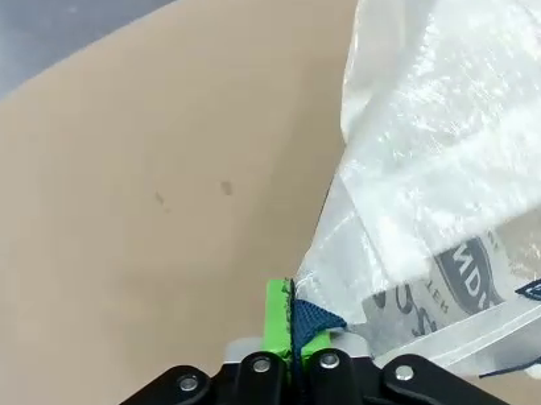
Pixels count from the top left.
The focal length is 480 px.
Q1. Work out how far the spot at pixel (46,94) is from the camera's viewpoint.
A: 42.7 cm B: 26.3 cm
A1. A

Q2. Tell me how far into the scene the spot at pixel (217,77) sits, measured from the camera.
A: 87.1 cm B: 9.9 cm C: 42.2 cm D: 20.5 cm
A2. C

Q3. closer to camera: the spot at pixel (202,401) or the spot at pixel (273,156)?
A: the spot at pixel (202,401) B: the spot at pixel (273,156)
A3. A

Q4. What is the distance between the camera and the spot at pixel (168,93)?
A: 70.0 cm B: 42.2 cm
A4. B

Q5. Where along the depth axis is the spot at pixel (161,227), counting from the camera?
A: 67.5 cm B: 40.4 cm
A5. B

